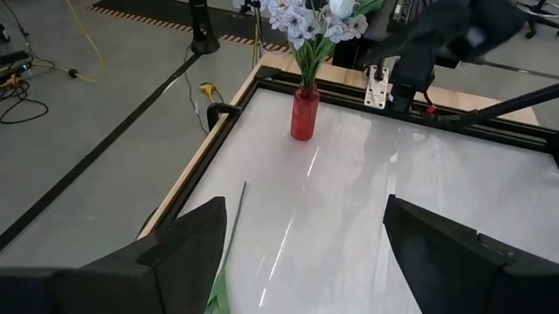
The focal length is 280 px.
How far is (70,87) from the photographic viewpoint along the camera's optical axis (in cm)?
202.3

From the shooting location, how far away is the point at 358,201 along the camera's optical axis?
0.54 m

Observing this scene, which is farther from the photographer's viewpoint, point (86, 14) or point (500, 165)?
point (86, 14)

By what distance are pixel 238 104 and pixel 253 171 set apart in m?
0.20

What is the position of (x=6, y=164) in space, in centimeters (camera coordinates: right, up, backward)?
(-154.7, -2.7, -157.3)

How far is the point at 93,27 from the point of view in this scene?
2.57 meters

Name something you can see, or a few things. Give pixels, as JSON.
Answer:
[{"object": "slim red glass vase", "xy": [304, 113]}, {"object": "white bud", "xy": [341, 8]}]

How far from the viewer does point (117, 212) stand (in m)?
1.42

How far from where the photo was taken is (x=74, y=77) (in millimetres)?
2101

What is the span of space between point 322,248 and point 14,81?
2607 millimetres

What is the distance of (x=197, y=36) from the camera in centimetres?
237.3

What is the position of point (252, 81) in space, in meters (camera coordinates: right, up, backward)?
(-0.077, 0.208, -0.751)

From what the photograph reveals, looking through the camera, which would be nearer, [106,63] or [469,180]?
[469,180]

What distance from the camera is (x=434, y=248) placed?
77mm

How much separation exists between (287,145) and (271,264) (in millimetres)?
266

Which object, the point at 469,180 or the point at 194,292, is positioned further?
the point at 469,180

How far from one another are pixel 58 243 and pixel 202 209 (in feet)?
5.33

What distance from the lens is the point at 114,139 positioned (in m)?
1.73
